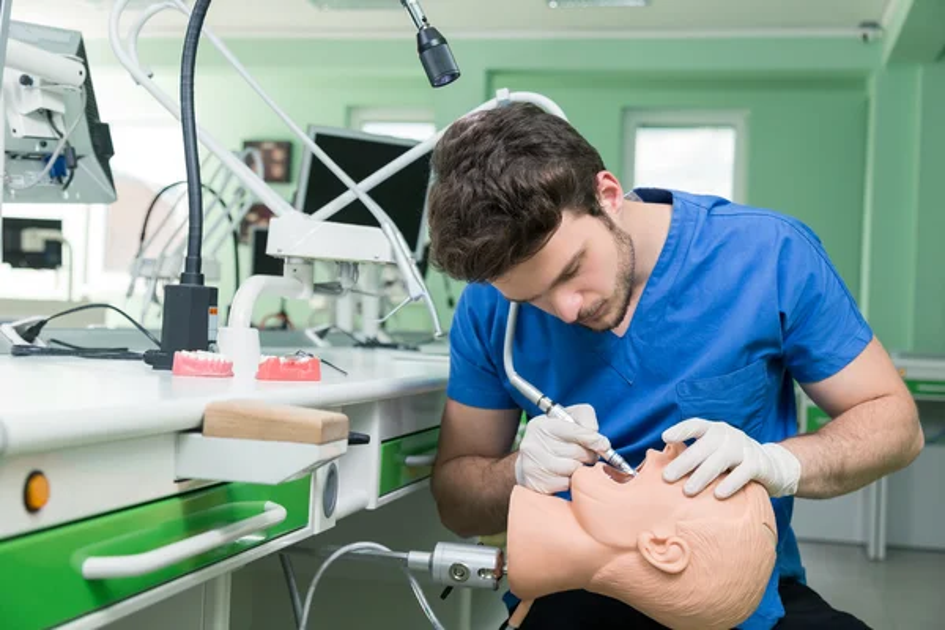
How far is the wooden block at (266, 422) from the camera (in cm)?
84.2
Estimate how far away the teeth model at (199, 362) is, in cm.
110.4
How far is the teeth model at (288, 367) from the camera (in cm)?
114.6
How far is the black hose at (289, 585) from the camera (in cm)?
138.0
